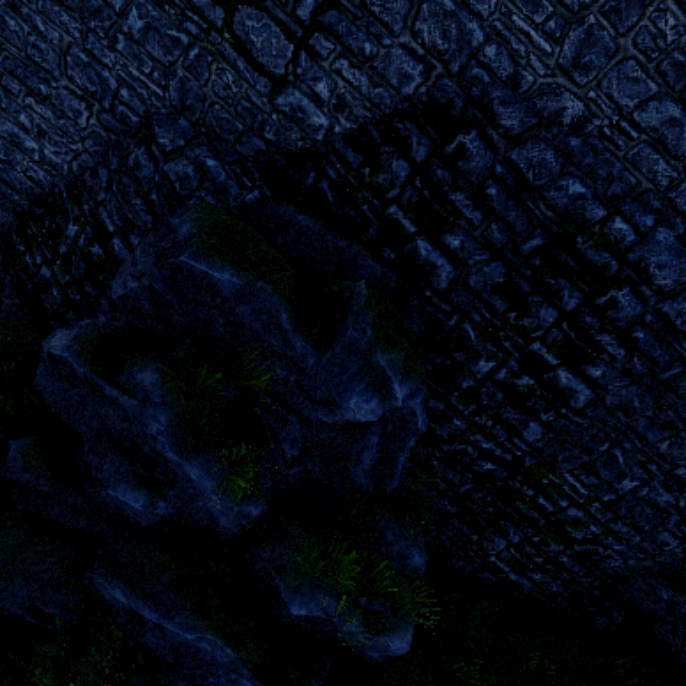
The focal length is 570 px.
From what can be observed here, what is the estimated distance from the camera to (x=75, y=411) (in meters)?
8.07

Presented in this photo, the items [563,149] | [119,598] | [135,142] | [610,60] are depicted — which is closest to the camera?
[610,60]

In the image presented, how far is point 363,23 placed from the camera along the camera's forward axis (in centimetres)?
718

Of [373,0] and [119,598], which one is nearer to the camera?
[373,0]

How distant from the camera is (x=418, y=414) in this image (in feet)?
27.9

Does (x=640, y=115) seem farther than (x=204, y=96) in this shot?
No

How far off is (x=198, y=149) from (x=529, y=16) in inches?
174

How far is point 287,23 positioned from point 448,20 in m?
1.91

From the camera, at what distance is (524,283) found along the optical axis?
835 centimetres

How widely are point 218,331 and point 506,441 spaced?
5.35 m

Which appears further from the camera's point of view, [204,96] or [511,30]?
[204,96]

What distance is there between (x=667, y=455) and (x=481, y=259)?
4.68 m

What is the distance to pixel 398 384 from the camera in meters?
7.69

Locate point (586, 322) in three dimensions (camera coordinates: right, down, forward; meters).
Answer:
(3.35, -0.22, 8.48)

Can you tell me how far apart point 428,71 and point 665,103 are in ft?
8.64

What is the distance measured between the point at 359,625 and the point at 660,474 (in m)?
5.56

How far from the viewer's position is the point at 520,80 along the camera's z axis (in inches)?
284

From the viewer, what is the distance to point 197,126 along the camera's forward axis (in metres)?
8.41

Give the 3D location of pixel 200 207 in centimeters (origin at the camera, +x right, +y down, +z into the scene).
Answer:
(-188, -172, 739)

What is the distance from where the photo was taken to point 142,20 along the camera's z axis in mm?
7650

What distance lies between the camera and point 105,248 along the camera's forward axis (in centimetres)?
931

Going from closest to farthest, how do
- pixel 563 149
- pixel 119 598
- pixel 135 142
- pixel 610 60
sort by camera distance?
pixel 610 60
pixel 563 149
pixel 119 598
pixel 135 142

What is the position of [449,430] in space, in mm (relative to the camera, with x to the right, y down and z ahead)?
(1772, 1544, 9813)
